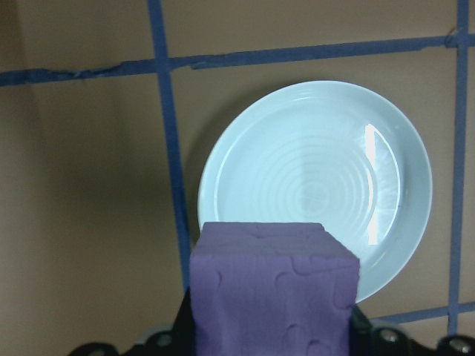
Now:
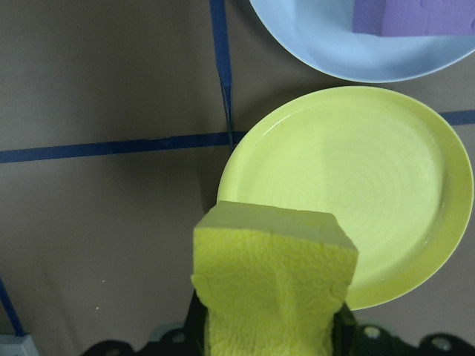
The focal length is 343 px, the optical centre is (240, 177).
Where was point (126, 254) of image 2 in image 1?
out of view
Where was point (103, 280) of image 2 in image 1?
out of view
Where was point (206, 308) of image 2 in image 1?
on the gripper
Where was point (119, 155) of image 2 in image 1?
out of view
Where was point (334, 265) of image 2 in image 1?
moved
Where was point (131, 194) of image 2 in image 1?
out of view
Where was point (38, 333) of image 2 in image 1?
out of view
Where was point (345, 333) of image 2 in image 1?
on the gripper
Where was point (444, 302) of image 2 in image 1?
out of view
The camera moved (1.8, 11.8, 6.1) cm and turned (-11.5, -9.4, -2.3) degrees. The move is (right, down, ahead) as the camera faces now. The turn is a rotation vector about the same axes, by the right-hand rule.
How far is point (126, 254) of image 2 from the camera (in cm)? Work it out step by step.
In image 1: out of view, so can't triangulate
Estimated depth ≈ 31.5 cm
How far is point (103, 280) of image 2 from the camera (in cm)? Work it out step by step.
In image 1: out of view, so can't triangulate
Estimated depth ≈ 32.8 cm
